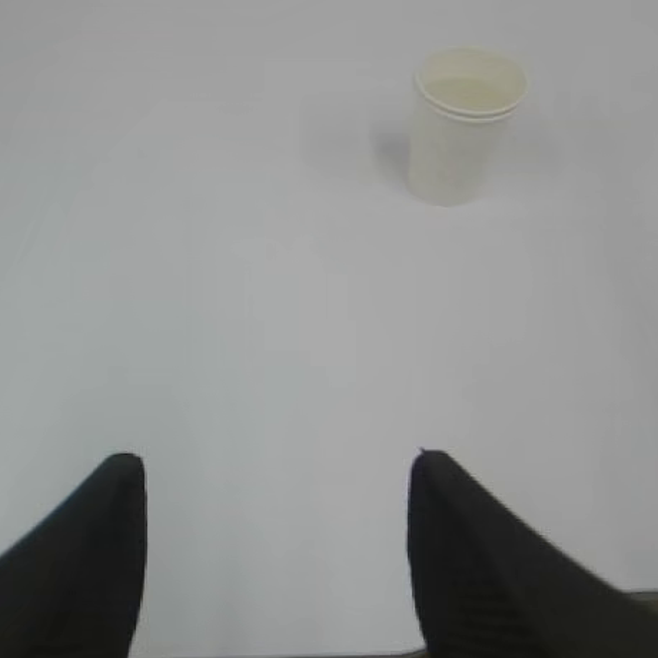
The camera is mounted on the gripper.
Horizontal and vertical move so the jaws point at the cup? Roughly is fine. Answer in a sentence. Jog 134 mm to the right and 48 mm up.
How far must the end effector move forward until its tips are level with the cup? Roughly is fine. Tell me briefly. Approx. 404 mm.
